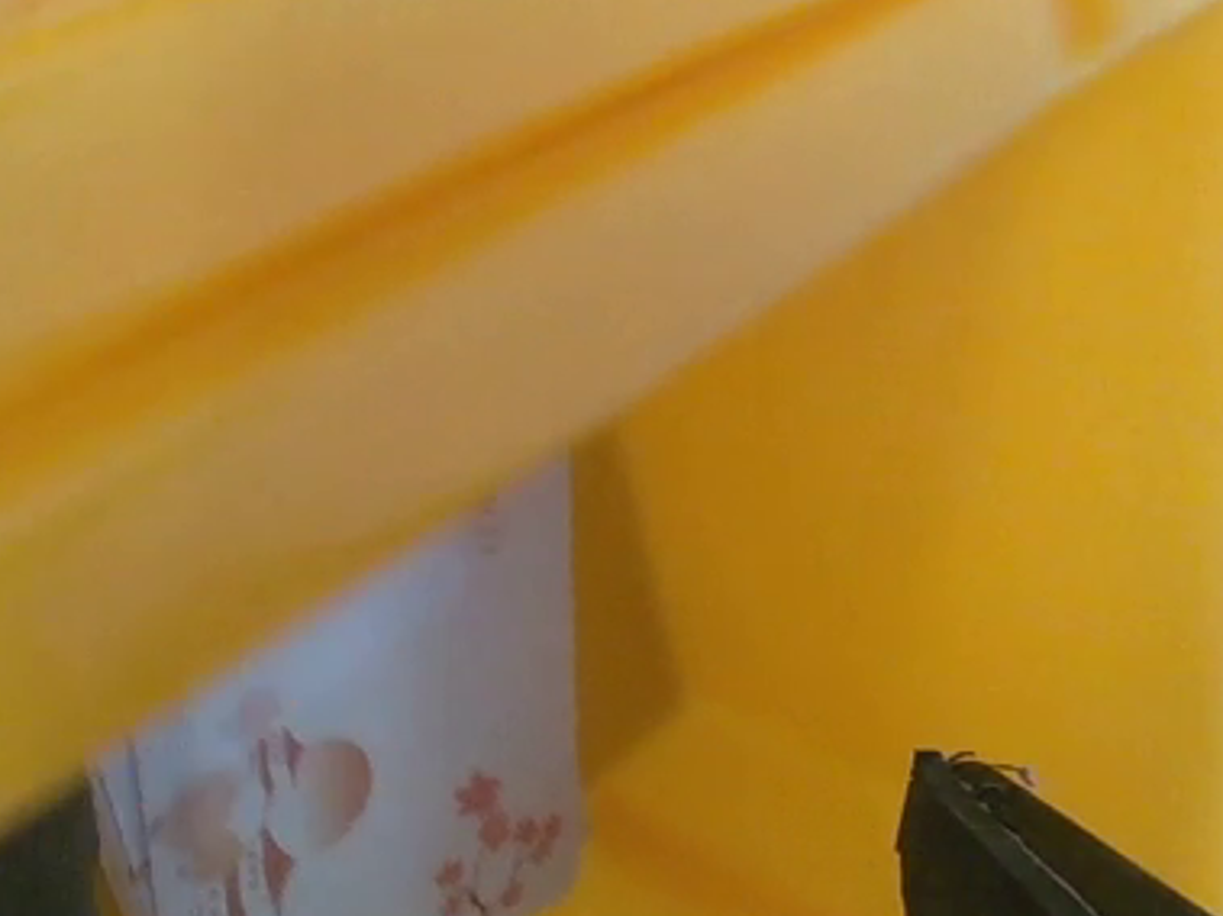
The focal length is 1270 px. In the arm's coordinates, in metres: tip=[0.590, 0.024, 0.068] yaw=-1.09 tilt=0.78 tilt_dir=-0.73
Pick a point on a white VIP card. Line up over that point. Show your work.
White VIP card: pixel (350, 811)
Spot straight below the gripper: (246, 682)
Error right in the image ≈ 0.010 m
Error up in the image ≈ -0.018 m
Image right, in the arm's axes = (cos(yaw), sin(yaw)) = (cos(-1.09), sin(-1.09)) = (0.462, -0.887)
Image up, in the arm's axes = (-sin(yaw), cos(yaw)) = (0.887, 0.462)
Move = error right × image right + error up × image up = 0.010 × (0.462, -0.887) + (-0.018) × (0.887, 0.462) = (-0.011, -0.017) m
Target = tip + move = (0.590, 0.024) + (-0.011, -0.017) = (0.579, 0.007) m
Length of the move = √((-0.011)² + (-0.017)²) = 0.02025 m
Lined up already (within 0.02 m)? 0.02025 ≥ 0.02, so no
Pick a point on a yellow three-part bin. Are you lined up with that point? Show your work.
Yellow three-part bin: pixel (537, 182)
Spot straight below the gripper: (246, 682)
Error right in the image ≈ -0.025 m (as if seen from straight overhead; perspective puts the point's pixel right of the landing spot)
Error up in the image ≈ 0.050 m
Image right, in the arm's axes = (cos(yaw), sin(yaw)) = (cos(-1.09), sin(-1.09)) = (0.462, -0.887)
Image up, in the arm's axes = (-sin(yaw), cos(yaw)) = (0.887, 0.462)
Move = error right × image right + error up × image up = -0.025 × (0.462, -0.887) + 0.050 × (0.887, 0.462) = (0.033, 0.045) m
Target = tip + move = (0.590, 0.024) + (0.033, 0.045) = (0.623, 0.069) m
Length of the move = √(0.033² + 0.045²) = 0.056 m
Lined up (within 0.02 m)? 0.056 ≥ 0.02, so no
